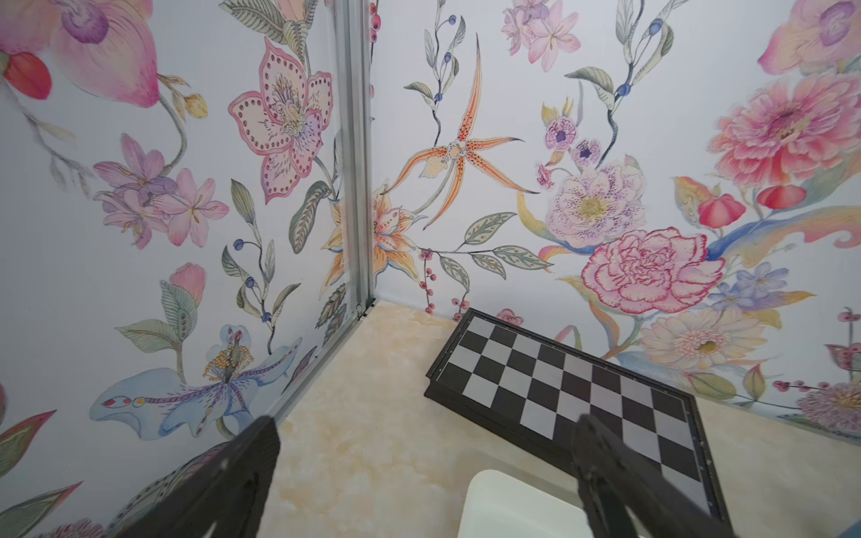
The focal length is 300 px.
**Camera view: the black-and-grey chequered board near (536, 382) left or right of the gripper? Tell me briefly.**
From what I can see, right.

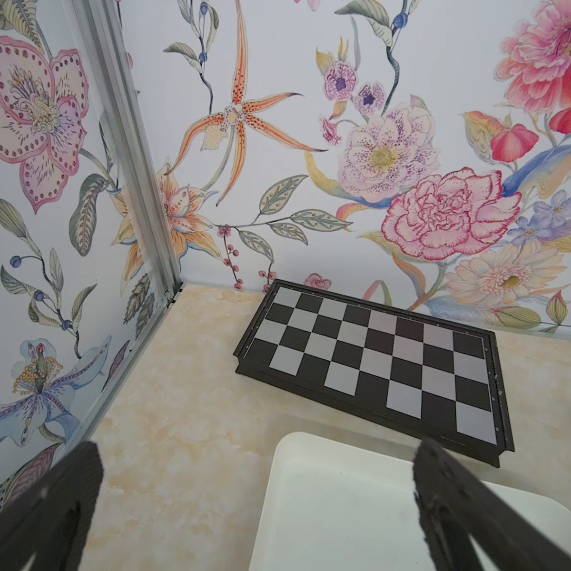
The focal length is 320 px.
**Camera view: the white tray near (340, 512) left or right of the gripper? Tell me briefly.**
From what I can see, right.

